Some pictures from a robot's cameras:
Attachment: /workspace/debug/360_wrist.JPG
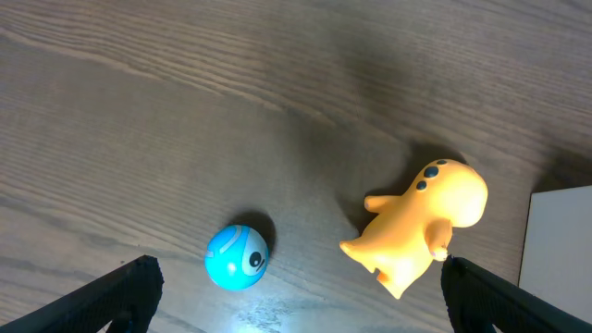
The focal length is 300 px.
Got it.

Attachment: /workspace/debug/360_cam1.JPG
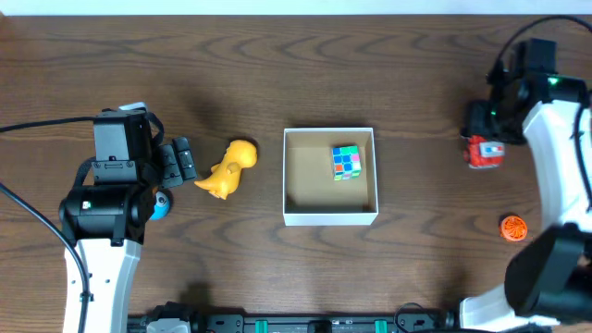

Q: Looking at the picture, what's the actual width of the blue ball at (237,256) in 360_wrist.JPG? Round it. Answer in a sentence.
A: The blue ball at (237,256) in 360_wrist.JPG measures 6 centimetres across.
